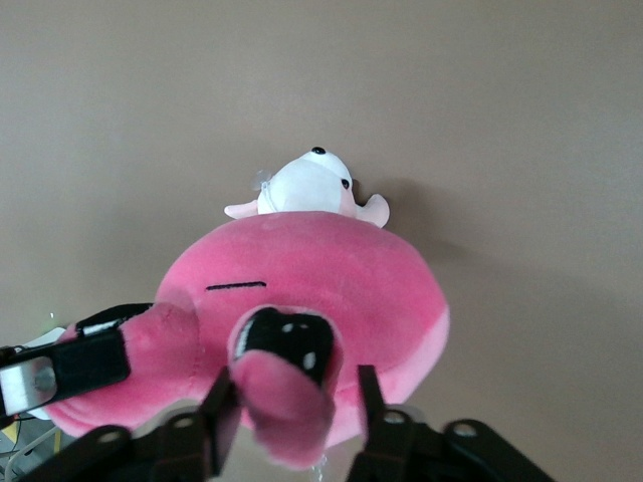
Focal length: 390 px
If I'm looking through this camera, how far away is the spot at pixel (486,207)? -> about 453 millimeters
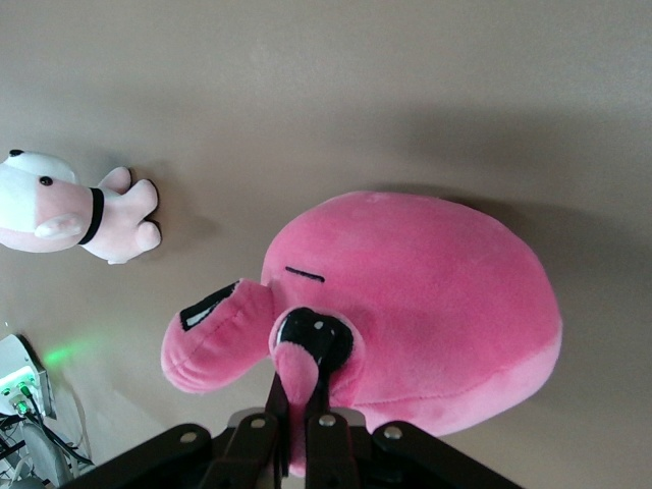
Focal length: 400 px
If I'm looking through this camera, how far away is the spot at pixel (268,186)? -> about 405 millimeters
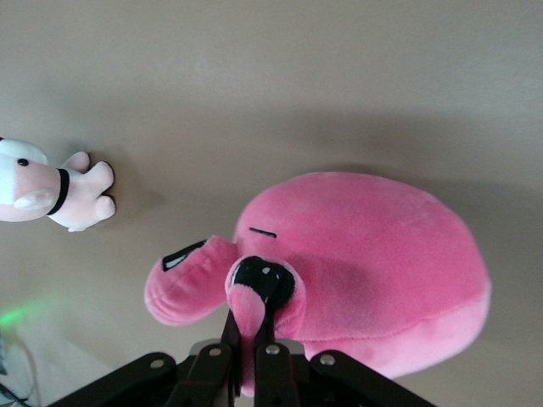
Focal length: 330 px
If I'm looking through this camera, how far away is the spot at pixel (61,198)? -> about 475 millimeters
